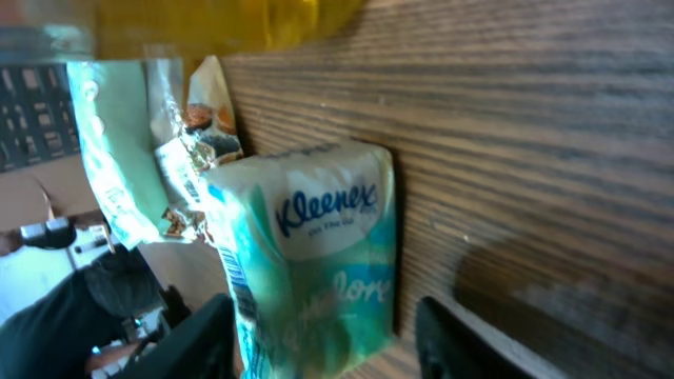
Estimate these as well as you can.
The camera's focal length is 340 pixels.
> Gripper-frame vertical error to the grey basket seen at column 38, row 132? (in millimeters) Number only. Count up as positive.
-25
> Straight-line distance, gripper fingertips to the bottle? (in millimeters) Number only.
81
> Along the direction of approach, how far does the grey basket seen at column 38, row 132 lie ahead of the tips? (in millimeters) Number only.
281
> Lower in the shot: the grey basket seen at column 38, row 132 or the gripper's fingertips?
the gripper's fingertips
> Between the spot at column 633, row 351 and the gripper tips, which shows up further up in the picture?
the gripper tips
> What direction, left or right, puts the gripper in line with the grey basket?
left
